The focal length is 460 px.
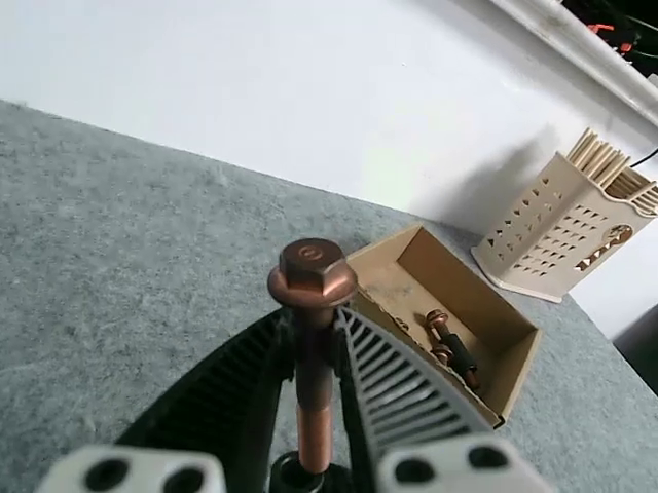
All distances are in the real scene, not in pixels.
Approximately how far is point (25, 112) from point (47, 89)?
0.080 feet

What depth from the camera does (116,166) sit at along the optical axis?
0.364 meters

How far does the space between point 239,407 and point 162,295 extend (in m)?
0.225

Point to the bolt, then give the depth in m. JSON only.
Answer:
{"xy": [311, 282], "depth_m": 0.104}

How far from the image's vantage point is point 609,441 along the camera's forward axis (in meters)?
0.437

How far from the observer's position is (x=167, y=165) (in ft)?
1.304

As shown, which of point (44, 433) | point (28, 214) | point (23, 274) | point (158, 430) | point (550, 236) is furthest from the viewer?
point (550, 236)

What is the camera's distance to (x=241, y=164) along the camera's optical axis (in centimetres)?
46.1

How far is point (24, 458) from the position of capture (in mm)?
193

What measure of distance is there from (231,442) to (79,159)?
1.090 feet

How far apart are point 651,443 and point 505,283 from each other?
8.57 inches

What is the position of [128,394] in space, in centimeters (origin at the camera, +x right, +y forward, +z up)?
(-10.2, 23.7, -7.6)

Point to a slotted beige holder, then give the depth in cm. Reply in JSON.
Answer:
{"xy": [560, 231], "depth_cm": 52.7}

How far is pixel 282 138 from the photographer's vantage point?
45.6cm

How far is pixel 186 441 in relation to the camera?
3.17 inches

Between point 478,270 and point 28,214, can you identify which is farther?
point 478,270

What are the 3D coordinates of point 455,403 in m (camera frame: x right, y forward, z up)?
(0.023, 0.086, -0.029)

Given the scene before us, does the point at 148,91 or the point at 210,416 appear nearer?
the point at 210,416

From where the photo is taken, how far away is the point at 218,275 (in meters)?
0.335
